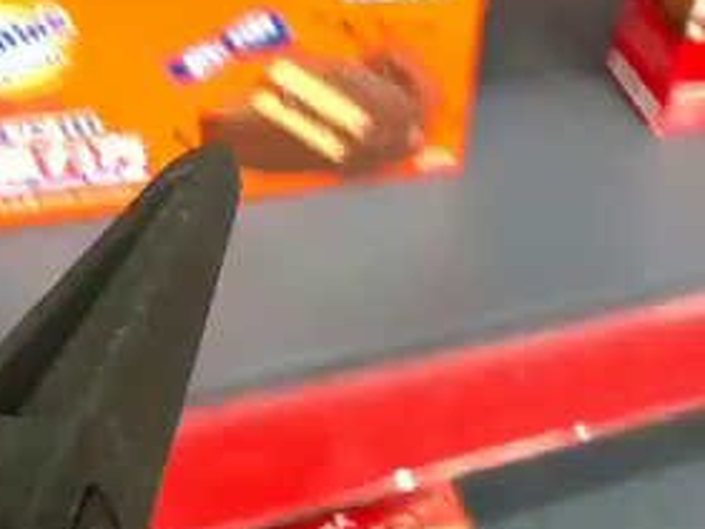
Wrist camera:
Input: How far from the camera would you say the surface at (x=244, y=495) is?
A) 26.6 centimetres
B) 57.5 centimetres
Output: A
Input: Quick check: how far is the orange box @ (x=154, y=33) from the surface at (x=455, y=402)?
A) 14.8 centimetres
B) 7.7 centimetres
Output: A
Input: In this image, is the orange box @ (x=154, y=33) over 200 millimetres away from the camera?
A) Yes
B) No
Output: A
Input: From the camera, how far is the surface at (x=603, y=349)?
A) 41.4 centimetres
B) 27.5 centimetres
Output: B
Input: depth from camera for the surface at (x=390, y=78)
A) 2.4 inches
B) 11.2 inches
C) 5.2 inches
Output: B
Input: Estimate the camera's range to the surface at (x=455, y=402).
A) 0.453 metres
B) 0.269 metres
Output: B
